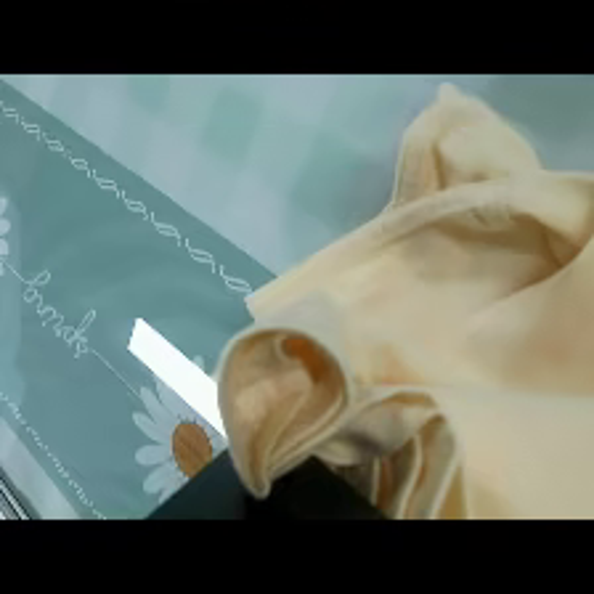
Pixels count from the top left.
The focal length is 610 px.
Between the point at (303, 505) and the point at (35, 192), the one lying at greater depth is the point at (35, 192).
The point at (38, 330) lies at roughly 518 millimeters from the camera.
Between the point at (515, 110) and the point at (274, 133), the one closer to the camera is the point at (515, 110).
